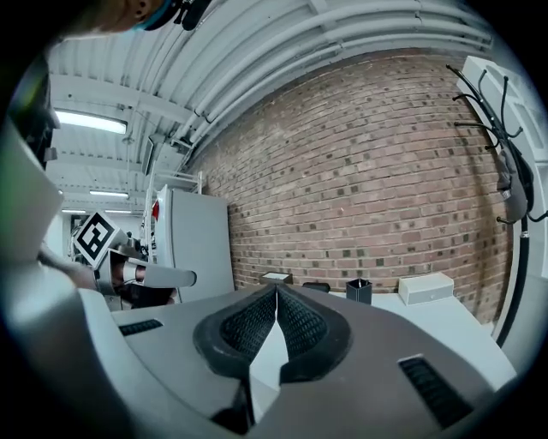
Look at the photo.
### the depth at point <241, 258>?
114.7 cm.

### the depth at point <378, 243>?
58.0 cm.

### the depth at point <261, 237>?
101.5 cm.

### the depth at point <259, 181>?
104.8 cm.

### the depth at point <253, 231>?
106.2 cm.

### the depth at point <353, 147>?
65.0 cm.

